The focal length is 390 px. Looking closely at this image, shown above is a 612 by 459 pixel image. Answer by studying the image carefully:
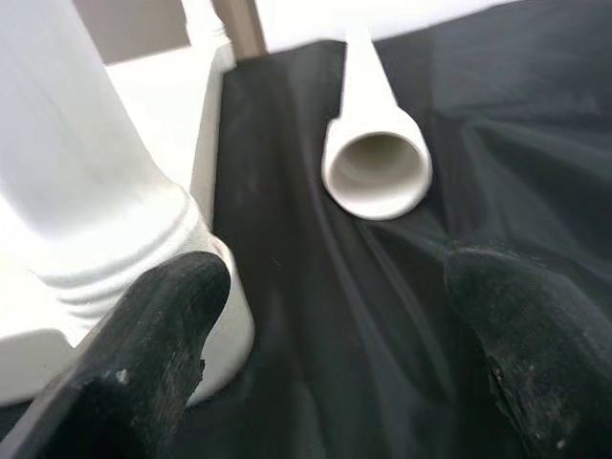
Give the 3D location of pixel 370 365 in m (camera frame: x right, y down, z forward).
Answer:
(0.023, 0.052, 0.141)

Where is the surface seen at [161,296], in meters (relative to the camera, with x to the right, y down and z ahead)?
(-0.027, 0.013, 0.072)

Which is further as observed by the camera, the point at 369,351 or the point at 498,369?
the point at 369,351

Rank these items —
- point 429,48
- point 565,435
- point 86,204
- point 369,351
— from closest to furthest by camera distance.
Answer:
1. point 565,435
2. point 86,204
3. point 369,351
4. point 429,48

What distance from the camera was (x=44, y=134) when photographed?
77 mm

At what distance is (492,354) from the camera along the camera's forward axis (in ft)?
0.28

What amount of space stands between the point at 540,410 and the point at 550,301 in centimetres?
1.9

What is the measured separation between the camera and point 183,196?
4.30 inches

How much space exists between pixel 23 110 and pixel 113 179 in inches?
0.88

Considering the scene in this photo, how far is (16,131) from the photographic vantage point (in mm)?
75

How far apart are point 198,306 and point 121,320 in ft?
0.06

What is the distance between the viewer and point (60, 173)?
0.08m

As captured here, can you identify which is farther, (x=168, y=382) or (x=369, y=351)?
(x=369, y=351)

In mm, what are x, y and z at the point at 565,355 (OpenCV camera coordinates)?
(41, 21, 61)

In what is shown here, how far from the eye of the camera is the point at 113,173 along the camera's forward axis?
91 mm

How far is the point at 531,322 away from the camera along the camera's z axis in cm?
6.8

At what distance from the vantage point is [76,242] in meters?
0.09

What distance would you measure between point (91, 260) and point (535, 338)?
0.10 m

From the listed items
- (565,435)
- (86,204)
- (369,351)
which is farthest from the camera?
(369,351)

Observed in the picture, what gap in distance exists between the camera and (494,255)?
0.275ft

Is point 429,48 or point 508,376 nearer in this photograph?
point 508,376

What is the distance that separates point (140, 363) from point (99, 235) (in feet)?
0.15
